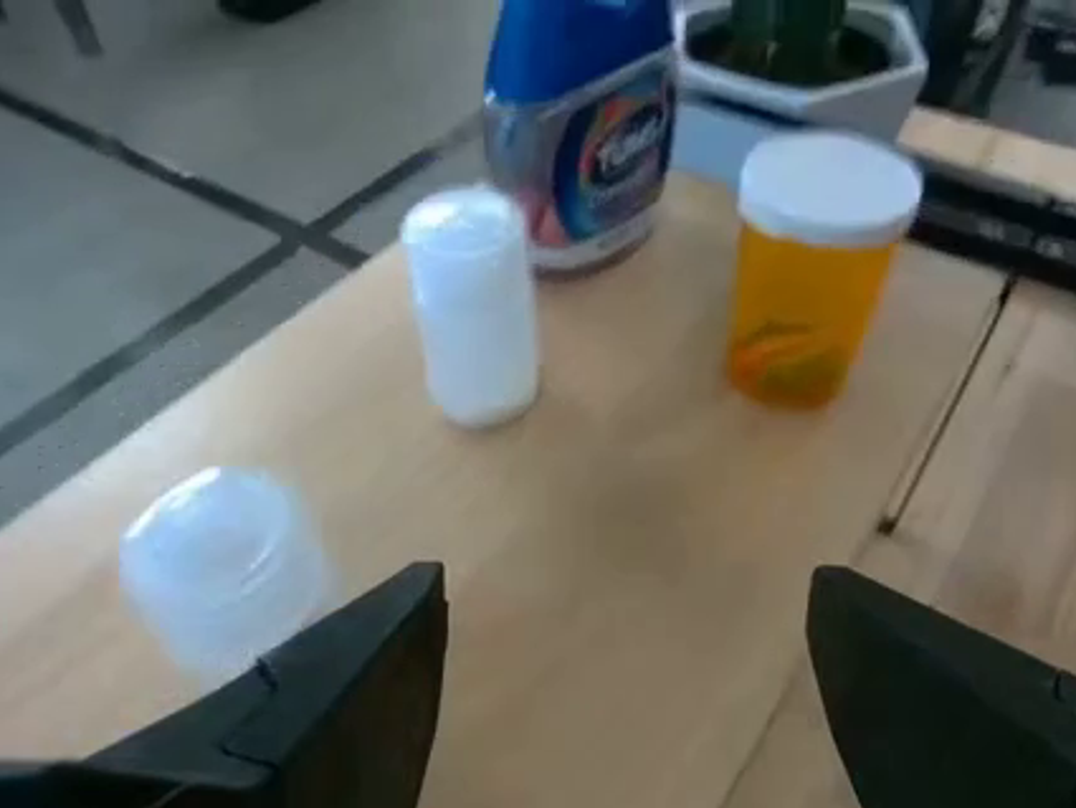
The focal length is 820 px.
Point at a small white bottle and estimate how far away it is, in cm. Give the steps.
Location: (467, 224)
Opposite edges: (455, 188), (496, 420)
Size in pixels = sqrt((496 - 455)**2 + (420 - 188)**2) = 236 px
Real size ~ 6.5 cm
Distance = focal length * real size / size in pixels = 820 * 6.5 / 236 = 22.6 cm
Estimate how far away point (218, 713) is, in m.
0.066
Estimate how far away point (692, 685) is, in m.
0.189
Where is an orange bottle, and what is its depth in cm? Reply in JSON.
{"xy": [831, 188], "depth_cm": 20.8}
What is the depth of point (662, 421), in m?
0.243
